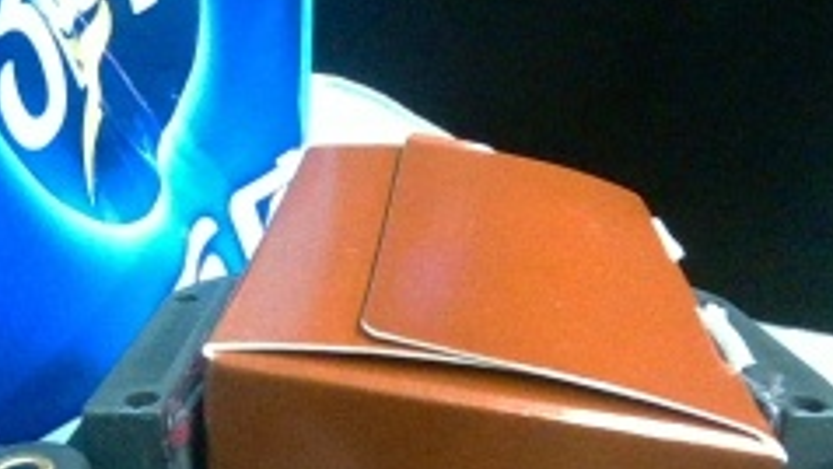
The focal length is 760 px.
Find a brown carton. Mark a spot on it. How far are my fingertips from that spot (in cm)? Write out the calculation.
Where the fingertips would meet: at (435, 326), depth ~ 11.2 cm
Brown carton: at (498, 460), depth ~ 7.3 cm
Forward = object depth - fingertip depth = 7.3 - 11.2 = -3.9 cm
Right of the fingertips ~ 0.3 cm
Down from the fingertips ~ 1.2 cm
Distance = sqrt(forward**2 + right**2 + down**2) = sqrt((-3.9)**2 + 0.3**2 + 1.2**2) = 4.1 cm
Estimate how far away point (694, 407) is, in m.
0.07
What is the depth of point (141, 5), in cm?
11.4
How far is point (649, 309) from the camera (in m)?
0.09
